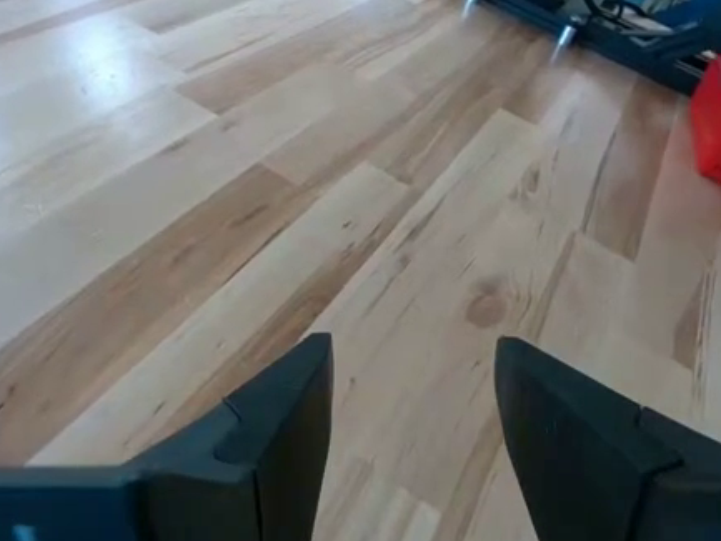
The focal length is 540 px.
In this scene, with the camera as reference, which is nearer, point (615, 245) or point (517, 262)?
point (517, 262)

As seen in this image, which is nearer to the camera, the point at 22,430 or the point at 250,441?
the point at 250,441

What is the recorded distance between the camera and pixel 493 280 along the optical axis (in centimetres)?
29.6

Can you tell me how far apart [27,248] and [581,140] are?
38.6 cm

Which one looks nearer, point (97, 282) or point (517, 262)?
point (97, 282)

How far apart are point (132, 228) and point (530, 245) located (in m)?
0.221

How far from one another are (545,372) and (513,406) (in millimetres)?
11

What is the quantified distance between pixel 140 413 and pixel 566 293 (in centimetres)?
22.6

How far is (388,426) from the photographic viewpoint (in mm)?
224

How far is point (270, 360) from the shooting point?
0.763 ft

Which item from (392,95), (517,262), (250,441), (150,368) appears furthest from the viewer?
(392,95)

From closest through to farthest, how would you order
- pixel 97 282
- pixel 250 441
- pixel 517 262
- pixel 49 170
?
1. pixel 250 441
2. pixel 97 282
3. pixel 49 170
4. pixel 517 262

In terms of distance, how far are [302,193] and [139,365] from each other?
0.134m

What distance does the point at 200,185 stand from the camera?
29.3 cm

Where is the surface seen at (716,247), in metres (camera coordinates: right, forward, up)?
(0.250, 0.368, 0.016)

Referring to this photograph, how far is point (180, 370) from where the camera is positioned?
0.220m

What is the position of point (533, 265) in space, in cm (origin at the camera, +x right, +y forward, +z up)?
(10.1, 31.2, 0.3)

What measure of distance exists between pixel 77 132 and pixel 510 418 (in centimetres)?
29.2

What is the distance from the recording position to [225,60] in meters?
0.382

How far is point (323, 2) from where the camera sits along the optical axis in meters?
0.482

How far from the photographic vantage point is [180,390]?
0.705 ft

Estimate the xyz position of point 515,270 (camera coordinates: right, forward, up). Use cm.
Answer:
(8.8, 30.5, 0.0)

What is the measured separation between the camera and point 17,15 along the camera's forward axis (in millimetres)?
360
